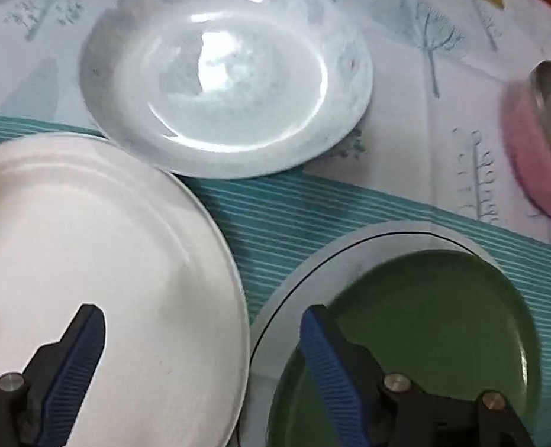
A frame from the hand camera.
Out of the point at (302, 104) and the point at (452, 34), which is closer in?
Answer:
point at (302, 104)
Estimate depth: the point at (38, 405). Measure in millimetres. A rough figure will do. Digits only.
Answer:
59
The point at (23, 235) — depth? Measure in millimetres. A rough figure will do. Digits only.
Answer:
173
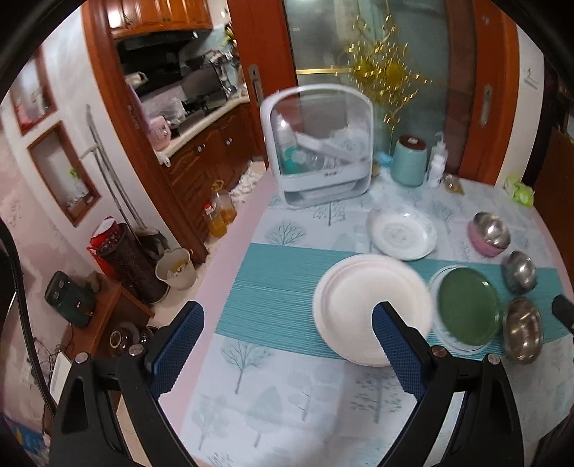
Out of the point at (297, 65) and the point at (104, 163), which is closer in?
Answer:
point at (297, 65)
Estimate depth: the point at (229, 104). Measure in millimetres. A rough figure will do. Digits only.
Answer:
1714
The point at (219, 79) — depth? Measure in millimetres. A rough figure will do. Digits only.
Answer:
1607
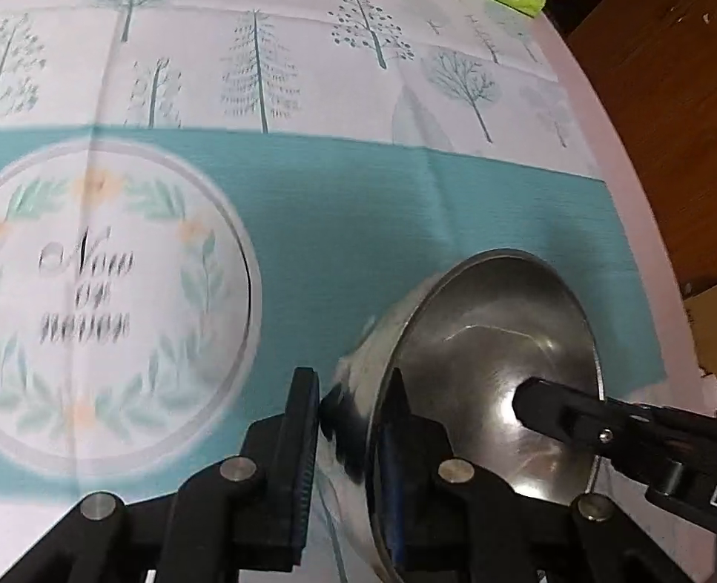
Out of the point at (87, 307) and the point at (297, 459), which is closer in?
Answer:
point at (297, 459)
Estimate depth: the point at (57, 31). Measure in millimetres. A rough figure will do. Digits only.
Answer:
262
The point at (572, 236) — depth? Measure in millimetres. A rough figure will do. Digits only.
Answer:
396
